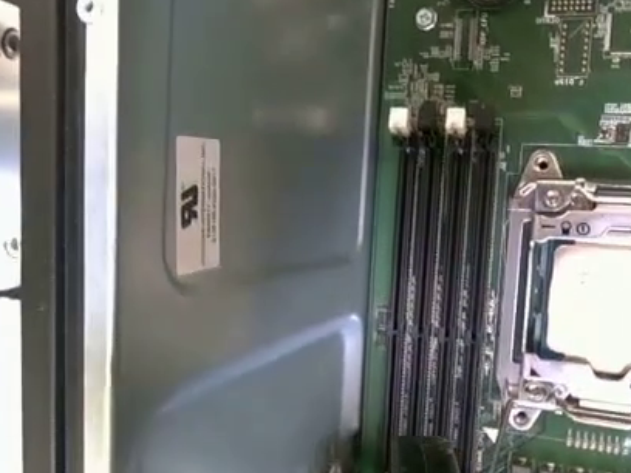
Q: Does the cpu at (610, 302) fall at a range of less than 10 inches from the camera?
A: Yes.
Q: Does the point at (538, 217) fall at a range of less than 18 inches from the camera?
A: Yes.
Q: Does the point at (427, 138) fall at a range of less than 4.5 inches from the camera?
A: No.
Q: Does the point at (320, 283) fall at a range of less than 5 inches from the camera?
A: No.
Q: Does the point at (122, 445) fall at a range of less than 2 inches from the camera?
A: No.
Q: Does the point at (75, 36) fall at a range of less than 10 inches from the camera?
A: Yes.
